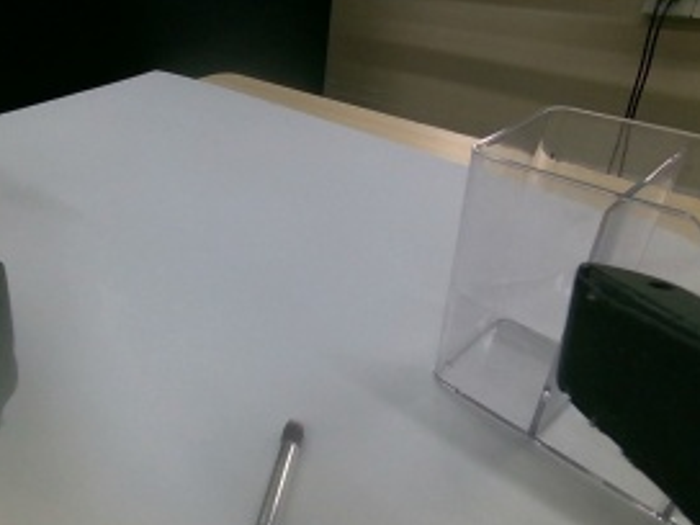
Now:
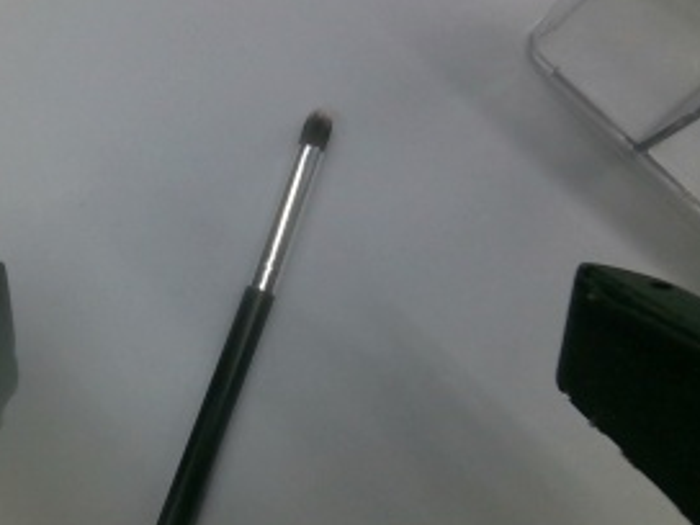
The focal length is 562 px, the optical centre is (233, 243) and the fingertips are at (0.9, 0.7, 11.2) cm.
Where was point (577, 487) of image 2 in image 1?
out of view
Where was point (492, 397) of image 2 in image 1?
out of view
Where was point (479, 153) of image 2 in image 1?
[416, 446]
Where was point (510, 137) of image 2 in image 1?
[437, 434]
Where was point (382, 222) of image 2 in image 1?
[351, 497]
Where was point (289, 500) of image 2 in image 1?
out of view
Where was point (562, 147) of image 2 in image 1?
[476, 440]
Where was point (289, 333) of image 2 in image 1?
out of view
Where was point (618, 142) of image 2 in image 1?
[516, 434]
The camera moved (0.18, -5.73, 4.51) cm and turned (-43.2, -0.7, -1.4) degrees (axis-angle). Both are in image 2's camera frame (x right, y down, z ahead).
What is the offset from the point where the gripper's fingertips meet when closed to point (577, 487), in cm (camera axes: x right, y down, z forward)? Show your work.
Match in image 1: out of view, so can't triangulate
Estimated depth ≈ 12.7 cm
Right of the camera ≈ 7.9 cm
Down from the camera ≈ 5.6 cm
Offset = (right, down, depth) − fingertips = (7.9, 5.6, 12.7) − (0.9, 0.7, 11.2) = (7.0, 4.9, 1.5) cm
If I closed now, would that point be between the fingertips? no
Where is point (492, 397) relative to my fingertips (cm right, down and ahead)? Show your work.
Match in image 1: out of view, so can't triangulate
Estimated depth ≈ 13.3 cm
Right of the camera = (x − centre x) × depth / focal length = (492 − 233) × 13.3 / 562 = 6.1 cm
Down from the camera = (y − centre y) × depth / focal length = (397 − 243) × 13.3 / 562 = 3.6 cm
Offset = (right, down, depth) − fingertips = (6.1, 3.6, 13.3) − (0.9, 0.7, 11.2) = (5.2, 2.9, 2.1) cm
If I closed now, would that point be between the fingertips? no
